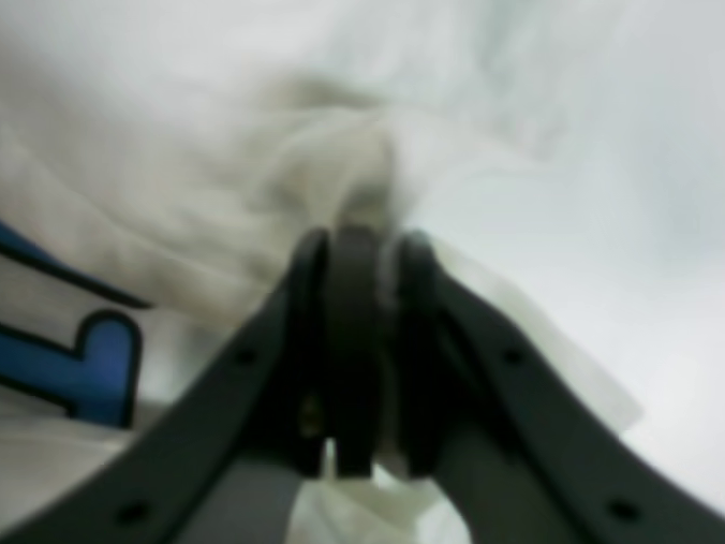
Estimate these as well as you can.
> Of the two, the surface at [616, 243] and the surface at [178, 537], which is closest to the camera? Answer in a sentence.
Checking the surface at [616, 243] against the surface at [178, 537], the one with less depth is the surface at [178, 537].
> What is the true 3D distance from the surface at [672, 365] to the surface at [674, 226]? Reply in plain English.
Straight-line distance, the surface at [672, 365] to the surface at [674, 226]: 4.8 cm.
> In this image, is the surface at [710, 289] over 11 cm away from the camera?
yes
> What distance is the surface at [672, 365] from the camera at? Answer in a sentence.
The image puts the surface at [672, 365] at a depth of 19.8 cm.
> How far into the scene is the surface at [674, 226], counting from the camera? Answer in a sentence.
The depth of the surface at [674, 226] is 19.1 cm.
